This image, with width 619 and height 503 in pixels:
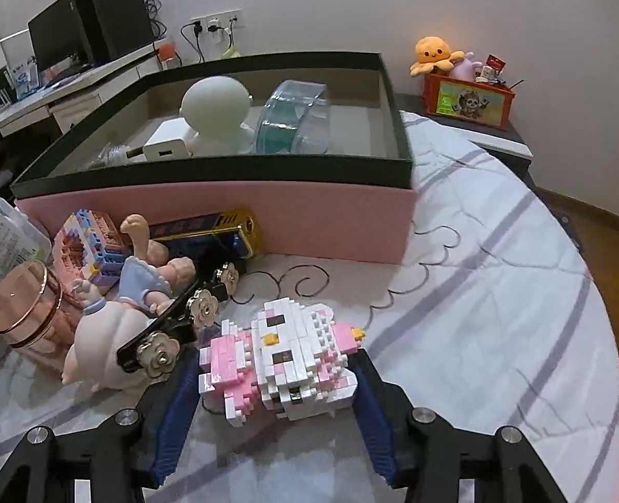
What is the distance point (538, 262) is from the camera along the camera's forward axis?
0.513ft

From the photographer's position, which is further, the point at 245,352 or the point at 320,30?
the point at 320,30

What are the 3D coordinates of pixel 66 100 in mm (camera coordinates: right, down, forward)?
(-887, -604, 844)

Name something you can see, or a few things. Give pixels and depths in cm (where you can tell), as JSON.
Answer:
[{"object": "white adapter", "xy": [165, 147], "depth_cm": 23.2}, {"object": "small red chest", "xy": [470, 101], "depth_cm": 94.1}, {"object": "doll", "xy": [134, 284], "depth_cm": 12.7}, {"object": "clear round container", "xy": [294, 119]}, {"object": "pink-and-white brick cat", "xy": [284, 356], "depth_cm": 9.6}, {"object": "orange plush", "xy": [434, 54], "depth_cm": 89.0}]

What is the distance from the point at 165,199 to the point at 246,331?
8.8 cm

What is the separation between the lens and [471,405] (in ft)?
0.35

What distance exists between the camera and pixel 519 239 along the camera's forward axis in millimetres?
169

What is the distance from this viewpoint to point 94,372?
0.330ft

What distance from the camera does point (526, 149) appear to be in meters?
0.88

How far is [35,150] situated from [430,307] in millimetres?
2094

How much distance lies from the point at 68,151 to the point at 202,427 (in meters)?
0.27

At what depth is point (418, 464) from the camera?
0.198 ft

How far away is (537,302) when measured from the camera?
0.453ft

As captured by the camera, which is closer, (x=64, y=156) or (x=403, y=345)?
(x=403, y=345)

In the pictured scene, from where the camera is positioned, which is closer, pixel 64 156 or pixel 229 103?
pixel 229 103

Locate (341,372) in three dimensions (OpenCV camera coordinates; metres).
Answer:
(0.011, 0.039, 0.099)

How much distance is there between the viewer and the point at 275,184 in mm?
139

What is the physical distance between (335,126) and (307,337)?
0.736 feet
